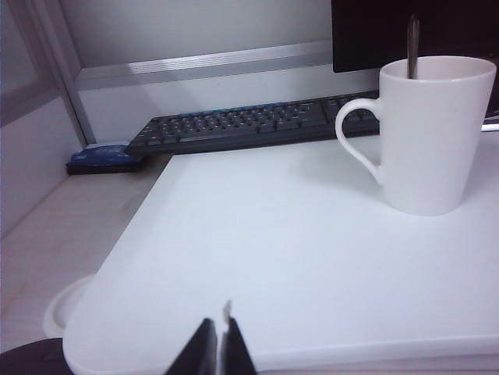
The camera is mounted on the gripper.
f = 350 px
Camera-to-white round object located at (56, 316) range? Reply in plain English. Judging by eye, the white round object located at (56, 316) is 33.2 centimeters from the camera.
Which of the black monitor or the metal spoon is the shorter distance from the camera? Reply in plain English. Measured from the camera, the closer of the black monitor and the metal spoon is the metal spoon.
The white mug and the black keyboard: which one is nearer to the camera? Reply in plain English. Comparing how far the white mug and the black keyboard are from the camera, the nearer is the white mug.
